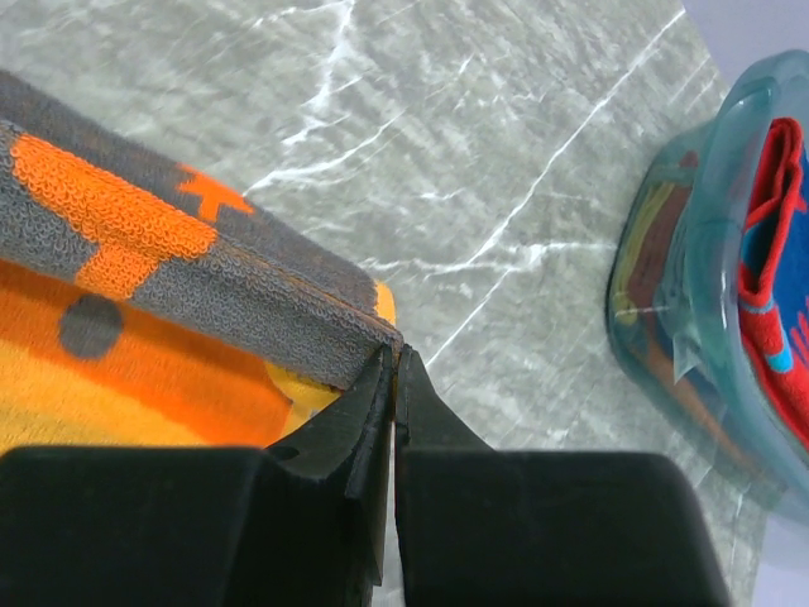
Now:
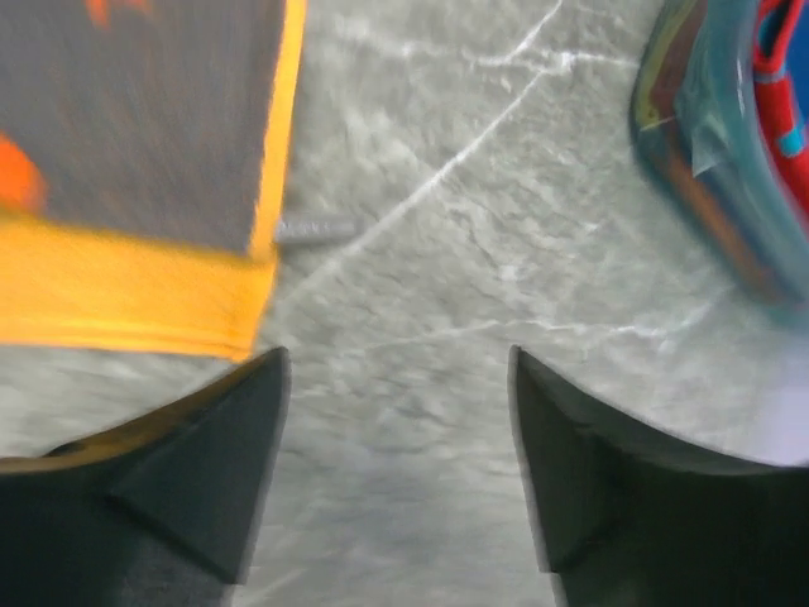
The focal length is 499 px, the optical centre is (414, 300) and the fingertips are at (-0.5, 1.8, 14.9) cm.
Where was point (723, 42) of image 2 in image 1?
[706, 254]
